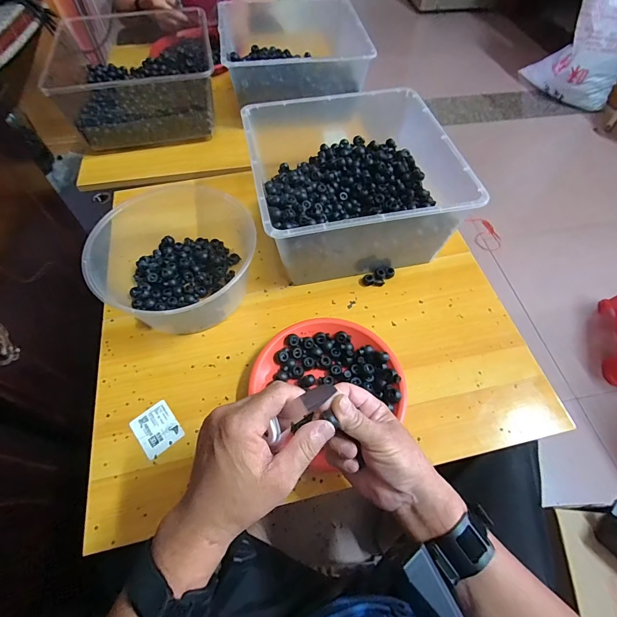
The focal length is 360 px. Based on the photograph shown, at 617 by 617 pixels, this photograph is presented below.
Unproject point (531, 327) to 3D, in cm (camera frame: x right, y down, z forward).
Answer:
(65.9, 5.5, 106.2)

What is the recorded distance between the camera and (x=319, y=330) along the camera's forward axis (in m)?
0.509

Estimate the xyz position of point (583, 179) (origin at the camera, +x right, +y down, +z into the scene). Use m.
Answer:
(1.001, -0.471, 1.308)

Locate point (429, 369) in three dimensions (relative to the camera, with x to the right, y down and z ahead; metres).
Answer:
(0.168, 0.085, 0.499)

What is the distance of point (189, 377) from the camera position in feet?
1.627

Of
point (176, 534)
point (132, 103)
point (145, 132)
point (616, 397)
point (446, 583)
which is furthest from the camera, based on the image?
point (616, 397)

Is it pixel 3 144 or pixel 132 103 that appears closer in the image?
pixel 3 144

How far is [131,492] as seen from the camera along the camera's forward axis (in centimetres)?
42.0

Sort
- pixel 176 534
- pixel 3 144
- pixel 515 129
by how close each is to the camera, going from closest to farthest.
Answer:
pixel 176 534
pixel 3 144
pixel 515 129

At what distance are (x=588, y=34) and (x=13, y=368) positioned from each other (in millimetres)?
1979

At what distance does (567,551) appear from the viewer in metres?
0.533

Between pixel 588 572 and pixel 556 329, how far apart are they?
2.326 ft

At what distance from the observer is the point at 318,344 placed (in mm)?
502

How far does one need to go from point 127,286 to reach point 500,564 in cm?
57.2

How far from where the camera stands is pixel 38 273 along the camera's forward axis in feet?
1.852

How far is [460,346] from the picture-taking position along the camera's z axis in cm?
51.9

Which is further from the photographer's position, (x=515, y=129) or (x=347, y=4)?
(x=515, y=129)

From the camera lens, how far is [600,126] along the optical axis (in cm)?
145.9

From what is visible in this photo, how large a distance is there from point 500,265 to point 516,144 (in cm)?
52.2

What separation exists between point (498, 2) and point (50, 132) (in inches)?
91.29

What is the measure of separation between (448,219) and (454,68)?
6.053ft

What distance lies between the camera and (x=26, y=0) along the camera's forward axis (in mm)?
903

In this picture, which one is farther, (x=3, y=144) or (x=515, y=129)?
(x=515, y=129)
